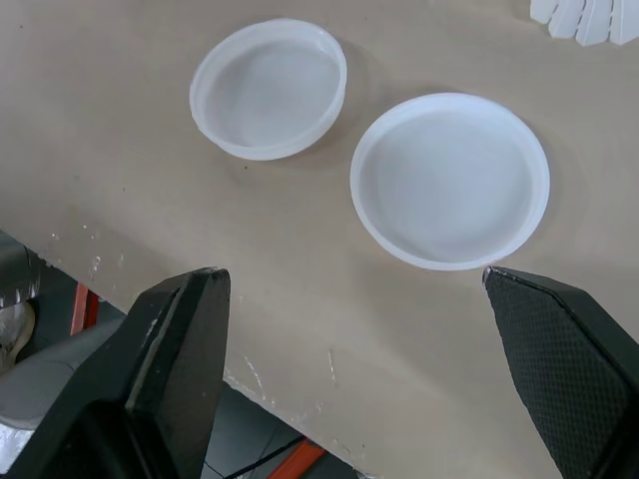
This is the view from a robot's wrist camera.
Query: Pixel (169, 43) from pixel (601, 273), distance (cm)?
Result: The distance is about 21.8 centimeters.
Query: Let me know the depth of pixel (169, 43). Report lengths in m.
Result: Its depth is about 0.198 meters.
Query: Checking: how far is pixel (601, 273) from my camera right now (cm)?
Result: It's 12.4 centimeters away.
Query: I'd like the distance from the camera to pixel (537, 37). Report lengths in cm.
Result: Its depth is about 15.3 centimeters.
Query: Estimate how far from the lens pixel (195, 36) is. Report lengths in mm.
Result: Estimated at 196 millimeters.
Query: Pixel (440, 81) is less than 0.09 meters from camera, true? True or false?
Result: False.
